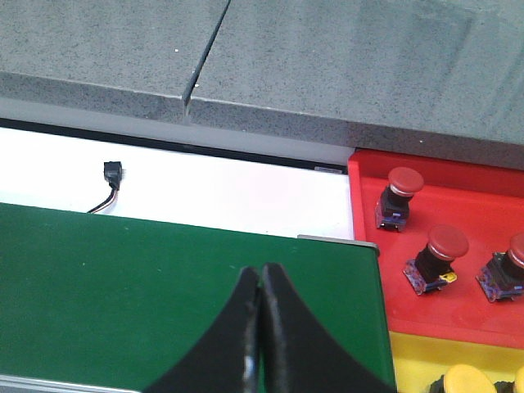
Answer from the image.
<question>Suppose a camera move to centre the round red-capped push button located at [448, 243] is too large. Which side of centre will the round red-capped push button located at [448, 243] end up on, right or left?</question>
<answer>left</answer>
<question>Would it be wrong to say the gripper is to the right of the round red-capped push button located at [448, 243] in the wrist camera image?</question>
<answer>yes</answer>
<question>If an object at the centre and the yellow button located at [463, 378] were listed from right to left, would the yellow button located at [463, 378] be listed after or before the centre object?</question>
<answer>before</answer>
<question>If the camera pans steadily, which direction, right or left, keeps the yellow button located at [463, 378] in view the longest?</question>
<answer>right</answer>
